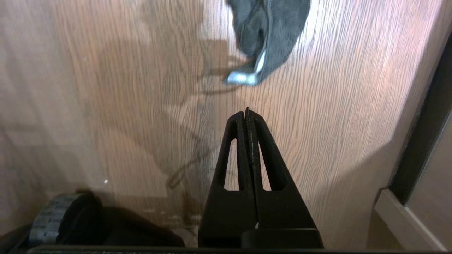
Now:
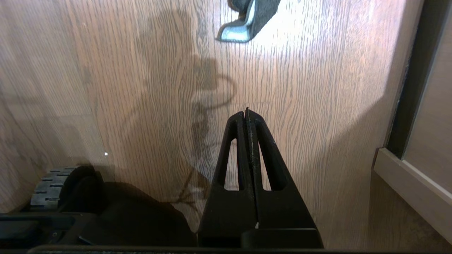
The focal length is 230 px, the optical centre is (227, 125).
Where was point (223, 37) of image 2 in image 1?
[229, 80]
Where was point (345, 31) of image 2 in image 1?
[357, 77]
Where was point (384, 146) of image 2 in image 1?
[387, 187]
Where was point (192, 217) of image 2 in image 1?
[190, 241]
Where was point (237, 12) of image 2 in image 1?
[245, 57]
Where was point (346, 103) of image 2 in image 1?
[352, 146]
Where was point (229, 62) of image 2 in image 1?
[234, 103]
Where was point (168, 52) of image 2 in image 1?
[171, 90]
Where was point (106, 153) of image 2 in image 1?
[106, 181]
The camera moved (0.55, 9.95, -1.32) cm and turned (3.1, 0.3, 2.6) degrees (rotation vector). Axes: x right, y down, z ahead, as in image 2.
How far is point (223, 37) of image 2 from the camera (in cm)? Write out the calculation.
In image 1: (229, 80)
Lens distortion: small
Without the rotation = (229, 80) rotated by (-3.1, -0.3, -2.6) degrees = (226, 93)
Parallax in y = 93 - 37 = 56 px
Pixels from centre = 93 - 125 = -32 px
Depth = (focal length * move down - pixels from centre * move ahead) / parallax = (230 * 9.95 - (-32) * (-1.32)) / 56 = (2288.5 - 42.24) / 56 = 2246.26 / 56 = 40.1 cm
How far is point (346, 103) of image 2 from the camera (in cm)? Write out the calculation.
In image 1: (352, 146)
Lens distortion: small
Without the rotation = (352, 146) rotated by (-3.1, -0.3, -2.6) degrees = (352, 153)
Parallax in y = 153 - 103 = 50 px
Pixels from centre = 153 - 125 = 28 px
Depth = (focal length * move down - pixels from centre * move ahead) / parallax = (230 * 9.95 - 28 * (-1.32)) / 50 = (2288.5 - (-36.96)) / 50 = 2325.46 / 50 = 46.5 cm
